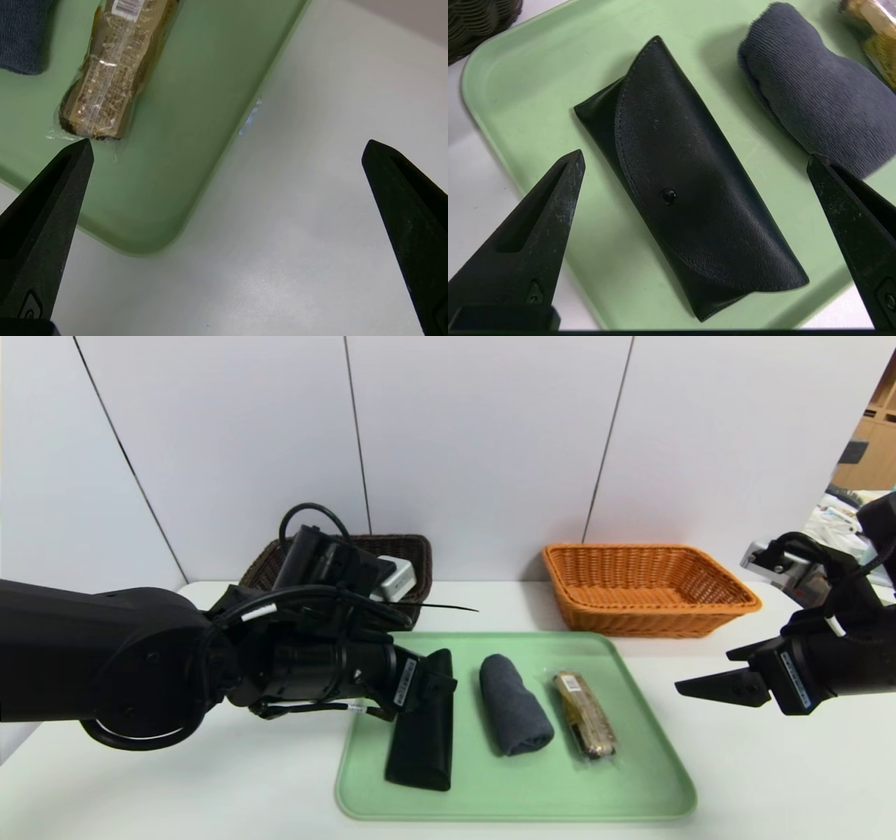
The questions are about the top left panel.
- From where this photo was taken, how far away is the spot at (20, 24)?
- 210 millimetres.
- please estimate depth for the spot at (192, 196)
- 249 millimetres.
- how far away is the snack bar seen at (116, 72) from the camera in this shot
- 218 millimetres.
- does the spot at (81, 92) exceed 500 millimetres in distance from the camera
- No.
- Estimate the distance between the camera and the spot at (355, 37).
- 250 millimetres.
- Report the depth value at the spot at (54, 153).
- 248 millimetres.
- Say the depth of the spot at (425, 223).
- 87 millimetres.
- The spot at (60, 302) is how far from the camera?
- 248 millimetres.
